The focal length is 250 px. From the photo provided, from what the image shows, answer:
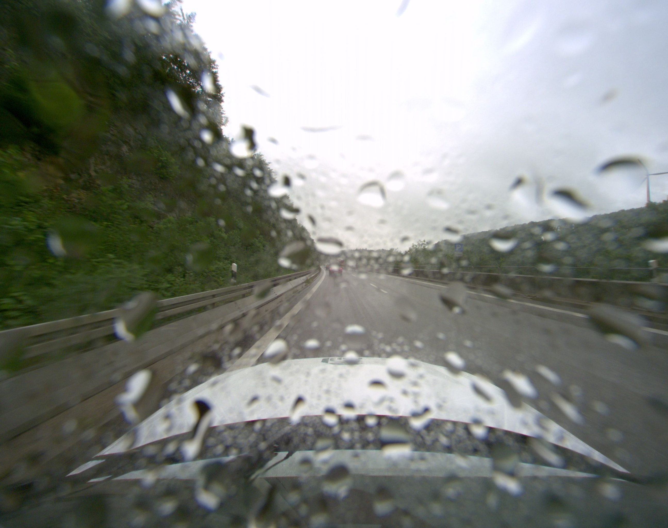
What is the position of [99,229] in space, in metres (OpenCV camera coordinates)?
(-7.02, -0.96, 7.33)

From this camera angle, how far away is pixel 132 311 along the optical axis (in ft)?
12.1

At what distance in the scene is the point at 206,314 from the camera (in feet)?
18.1

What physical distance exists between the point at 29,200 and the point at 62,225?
1124 millimetres

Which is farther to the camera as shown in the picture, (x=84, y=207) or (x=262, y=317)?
(x=84, y=207)

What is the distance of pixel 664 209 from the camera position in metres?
14.1

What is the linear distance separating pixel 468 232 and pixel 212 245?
1624 cm

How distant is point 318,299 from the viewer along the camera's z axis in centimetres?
1111

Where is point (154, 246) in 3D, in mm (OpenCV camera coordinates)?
(-6111, -516, 8283)

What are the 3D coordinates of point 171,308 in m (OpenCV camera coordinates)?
(-2.98, 0.82, 4.44)

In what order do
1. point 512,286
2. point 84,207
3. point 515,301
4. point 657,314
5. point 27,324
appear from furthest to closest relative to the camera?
point 512,286 > point 515,301 > point 84,207 > point 657,314 > point 27,324

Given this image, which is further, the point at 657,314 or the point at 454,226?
the point at 454,226

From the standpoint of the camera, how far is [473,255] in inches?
1047

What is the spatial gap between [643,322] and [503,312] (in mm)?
2706

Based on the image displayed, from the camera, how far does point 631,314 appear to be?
6.49 m

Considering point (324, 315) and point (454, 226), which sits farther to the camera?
point (454, 226)

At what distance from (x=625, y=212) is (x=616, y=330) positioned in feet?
45.2

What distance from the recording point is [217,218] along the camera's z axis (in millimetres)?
17978

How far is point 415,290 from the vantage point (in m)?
29.8

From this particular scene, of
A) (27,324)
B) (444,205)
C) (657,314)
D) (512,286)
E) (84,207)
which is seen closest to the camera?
(27,324)

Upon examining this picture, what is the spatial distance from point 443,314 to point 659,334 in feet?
13.2

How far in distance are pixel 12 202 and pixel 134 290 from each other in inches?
204

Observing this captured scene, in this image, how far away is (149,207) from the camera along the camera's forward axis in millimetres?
11312
